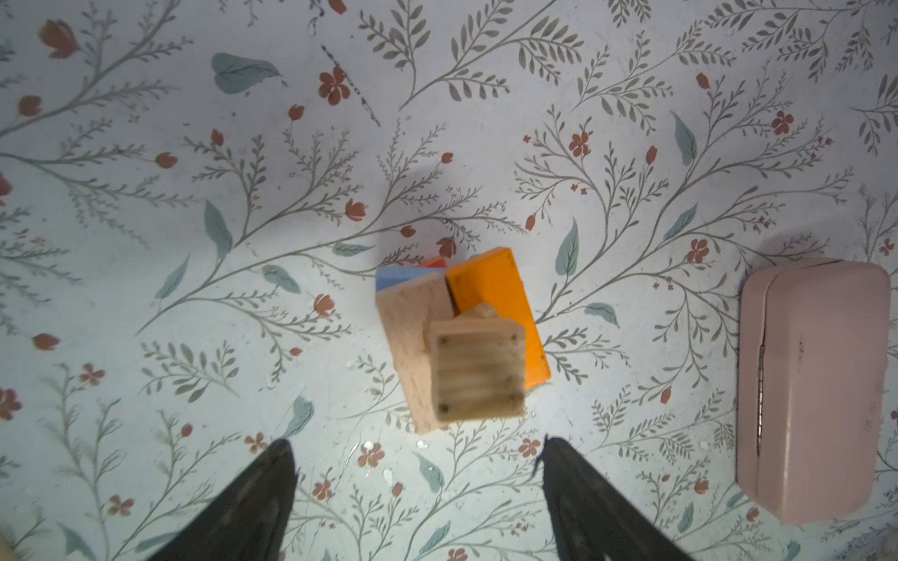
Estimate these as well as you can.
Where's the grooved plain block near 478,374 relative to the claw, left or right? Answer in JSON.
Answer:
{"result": "right"}
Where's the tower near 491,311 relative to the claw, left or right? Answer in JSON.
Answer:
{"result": "right"}
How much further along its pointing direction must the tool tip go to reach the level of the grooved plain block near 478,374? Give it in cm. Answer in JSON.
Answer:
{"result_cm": 1.5}
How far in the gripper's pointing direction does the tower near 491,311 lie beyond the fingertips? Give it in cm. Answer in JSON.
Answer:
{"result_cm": 3.7}
